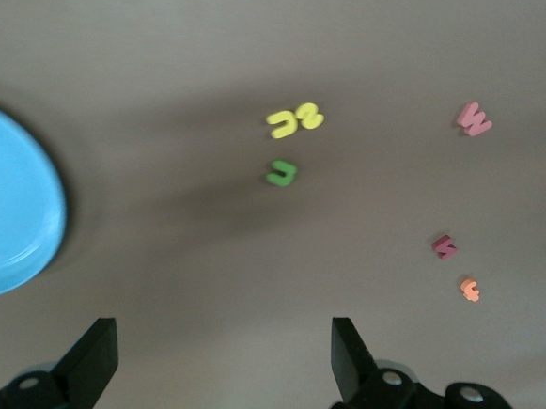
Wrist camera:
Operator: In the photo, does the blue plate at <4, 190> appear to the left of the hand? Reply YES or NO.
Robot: YES
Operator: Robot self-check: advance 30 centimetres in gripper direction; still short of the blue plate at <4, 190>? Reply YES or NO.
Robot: NO
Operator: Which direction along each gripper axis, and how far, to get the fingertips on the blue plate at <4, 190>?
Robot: left: 21.4 centimetres, up: 4.5 centimetres, forward: 17.1 centimetres
